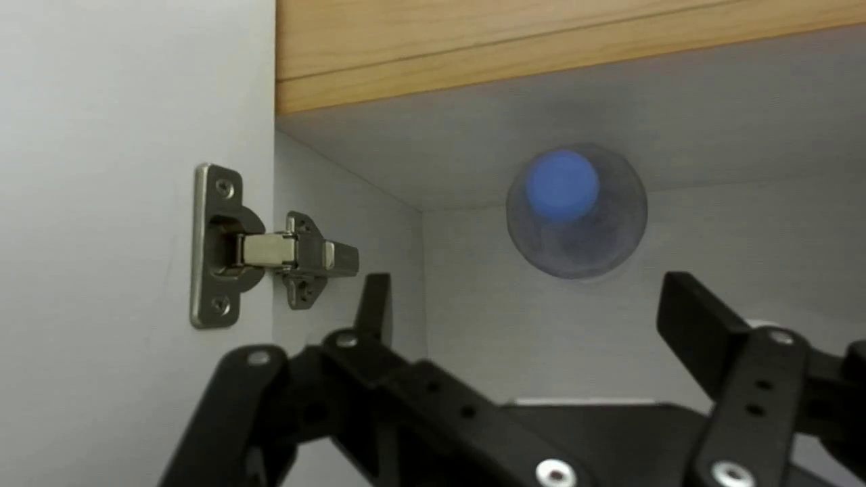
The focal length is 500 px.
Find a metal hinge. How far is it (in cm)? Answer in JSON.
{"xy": [235, 251], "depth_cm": 20.7}
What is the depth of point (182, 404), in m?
0.170
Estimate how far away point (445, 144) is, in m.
0.286
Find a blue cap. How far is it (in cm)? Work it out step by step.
Location: (563, 176)
Opposite edges: (526, 186), (599, 186)
Span in the image = 599 − 526 = 73 px
True span ≈ 3.1 cm
Depth = focal length × true span / span in the image = 500 × 3.1 / 73 = 21.2 cm
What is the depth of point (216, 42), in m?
0.199
